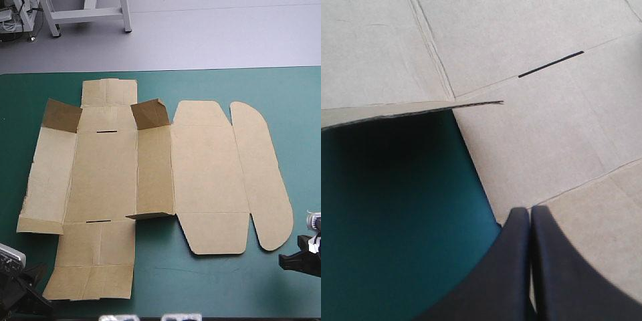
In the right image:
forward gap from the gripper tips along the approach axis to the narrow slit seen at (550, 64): 17 cm
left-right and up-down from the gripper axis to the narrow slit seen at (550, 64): 2 cm right, 4 cm up
